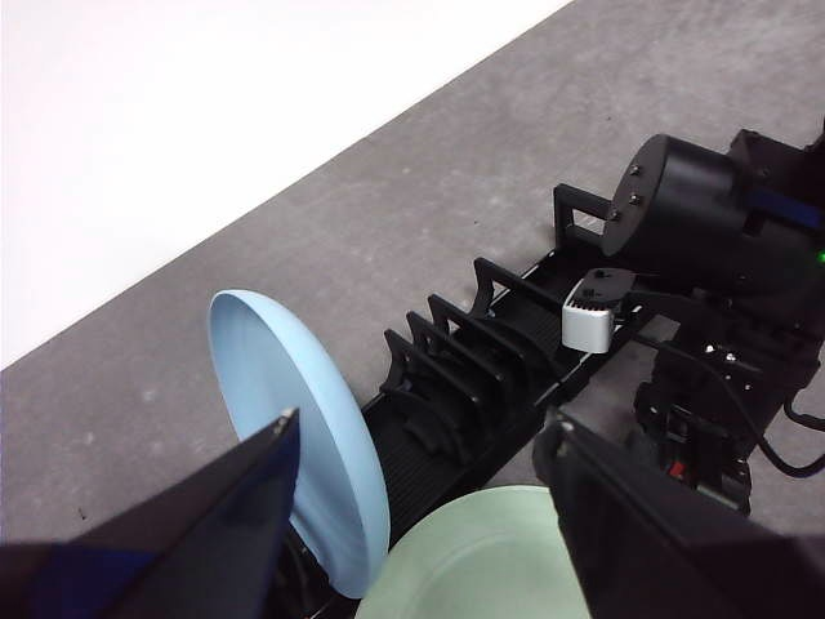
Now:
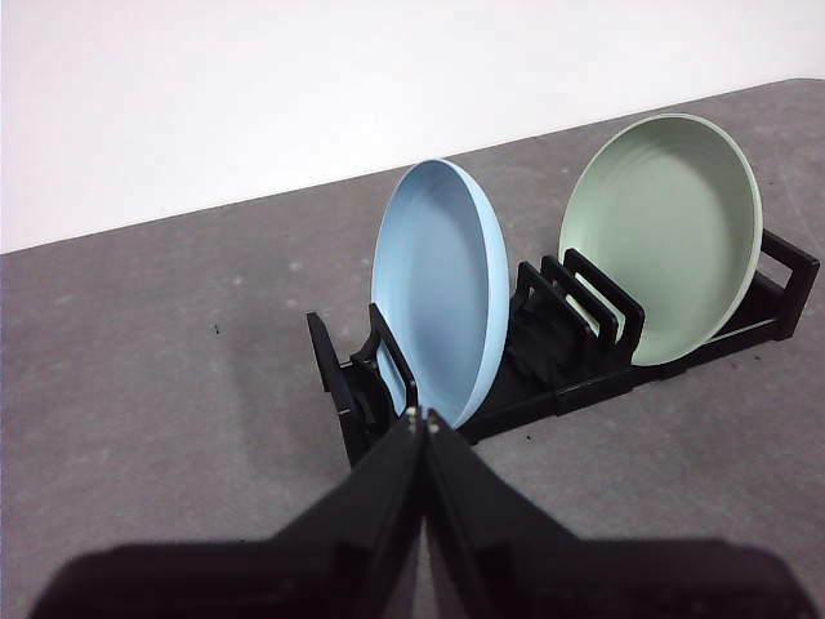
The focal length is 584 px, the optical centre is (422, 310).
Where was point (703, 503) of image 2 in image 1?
hidden
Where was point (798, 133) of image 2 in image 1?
[618, 50]
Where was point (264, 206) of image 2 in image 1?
[96, 325]
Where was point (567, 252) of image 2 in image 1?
[429, 299]
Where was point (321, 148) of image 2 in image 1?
[136, 237]
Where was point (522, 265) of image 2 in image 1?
[388, 333]
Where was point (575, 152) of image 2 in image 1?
[410, 144]
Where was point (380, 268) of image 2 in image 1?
[233, 395]
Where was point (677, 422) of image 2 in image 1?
hidden
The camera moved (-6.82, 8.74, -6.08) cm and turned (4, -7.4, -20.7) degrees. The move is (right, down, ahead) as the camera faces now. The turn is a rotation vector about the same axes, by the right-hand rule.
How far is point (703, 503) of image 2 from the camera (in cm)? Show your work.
Match in image 1: hidden, so can't triangulate
Depth ≈ 39.5 cm
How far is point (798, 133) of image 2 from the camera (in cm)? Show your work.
Match in image 1: (618, 50)
Lens distortion: small
Corrected for the turn = (618, 50) rotated by (-4, 7.4, 20.7) degrees = (776, 184)
Parallax in y = 184 − 133 = 51 px
Pixels from centre = 184 − 310 = -126 px
Depth = (focal length × move down − pixels from centre × move ahead) ÷ parallax = (584 × 8.74 − (-126) × (-6.08)) ÷ 51 = (5104.16 − 766.08) ÷ 51 = 4338.08 ÷ 51 = 85.1 cm
